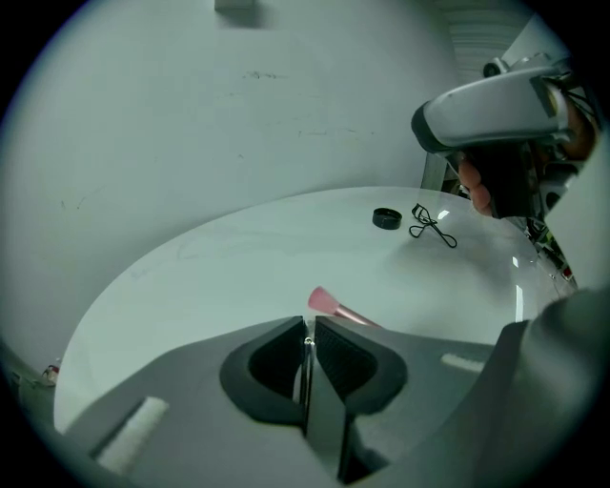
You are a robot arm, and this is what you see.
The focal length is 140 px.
> Which of the spot at pixel (245, 172) and the brush at (335, 306) is at the greater distance from the camera?
the spot at pixel (245, 172)
> Along the viewing direction, how far away is the spot at pixel (233, 275)? In cm, please. A rough figure will do.
14cm
> Is it the case that the spot at pixel (241, 246) lies farther from the camera than the spot at pixel (250, 290)? Answer yes or no.
yes
> Can you tell how far the spot at pixel (437, 280) is from the camera? In cm, please. A rough figure will do.
12cm
